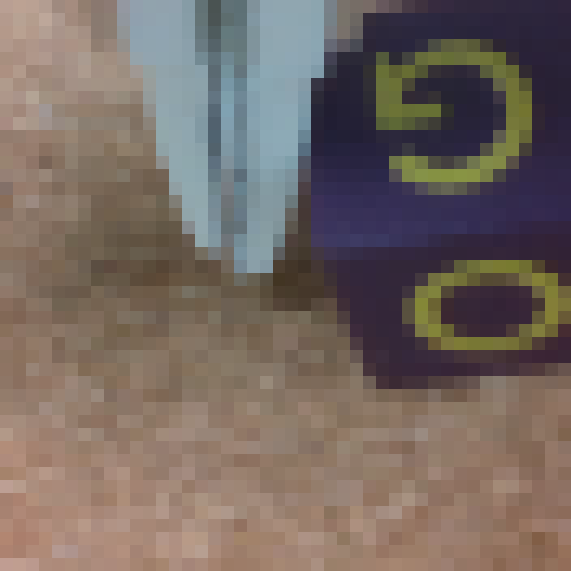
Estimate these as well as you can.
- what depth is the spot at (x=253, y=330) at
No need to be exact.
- roughly 0.19 m
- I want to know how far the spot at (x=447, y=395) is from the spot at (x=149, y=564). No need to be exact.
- roughly 0.04 m
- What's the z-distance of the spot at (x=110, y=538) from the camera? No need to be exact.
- roughly 0.18 m
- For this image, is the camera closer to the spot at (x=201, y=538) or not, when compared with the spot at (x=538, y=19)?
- nope
